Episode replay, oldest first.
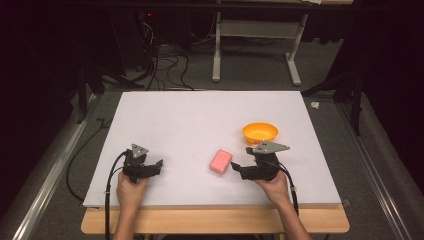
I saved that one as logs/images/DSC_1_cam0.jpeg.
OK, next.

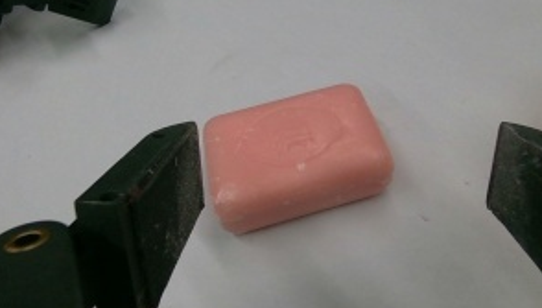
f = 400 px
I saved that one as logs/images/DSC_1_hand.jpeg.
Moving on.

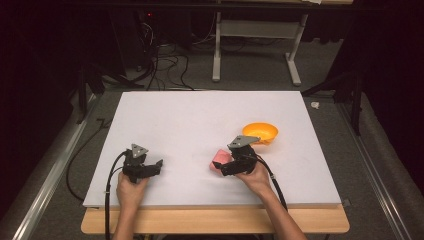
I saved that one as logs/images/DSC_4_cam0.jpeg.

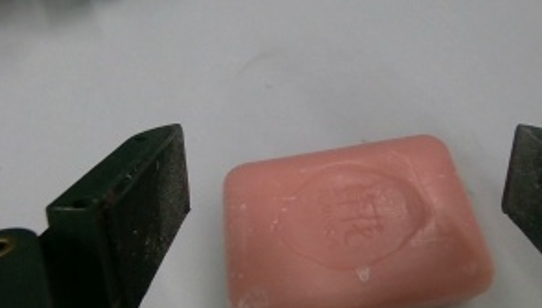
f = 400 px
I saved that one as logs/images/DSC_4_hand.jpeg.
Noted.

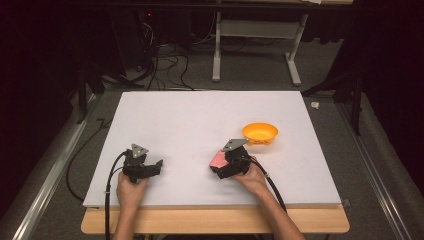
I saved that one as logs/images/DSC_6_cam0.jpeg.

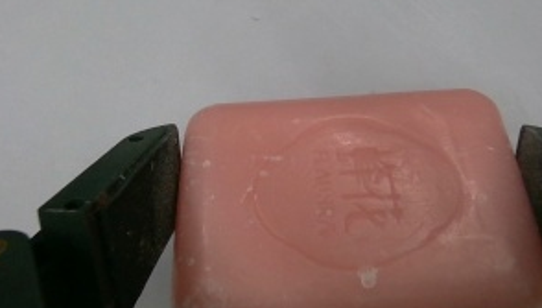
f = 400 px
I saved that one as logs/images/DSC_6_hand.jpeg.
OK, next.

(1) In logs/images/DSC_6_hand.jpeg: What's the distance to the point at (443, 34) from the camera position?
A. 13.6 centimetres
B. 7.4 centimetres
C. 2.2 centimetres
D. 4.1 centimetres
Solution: A
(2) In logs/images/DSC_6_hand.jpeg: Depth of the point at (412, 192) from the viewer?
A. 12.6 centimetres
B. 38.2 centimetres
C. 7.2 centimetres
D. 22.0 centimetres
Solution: C
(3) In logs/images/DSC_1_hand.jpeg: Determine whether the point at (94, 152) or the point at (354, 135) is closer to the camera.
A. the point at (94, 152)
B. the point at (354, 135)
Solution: B
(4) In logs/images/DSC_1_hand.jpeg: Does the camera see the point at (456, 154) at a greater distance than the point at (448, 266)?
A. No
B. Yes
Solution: B
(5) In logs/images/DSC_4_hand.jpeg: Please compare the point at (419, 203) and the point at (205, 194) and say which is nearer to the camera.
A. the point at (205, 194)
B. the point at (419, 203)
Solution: B
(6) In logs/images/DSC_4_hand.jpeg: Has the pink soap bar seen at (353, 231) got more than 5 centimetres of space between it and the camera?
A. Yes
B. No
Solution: A
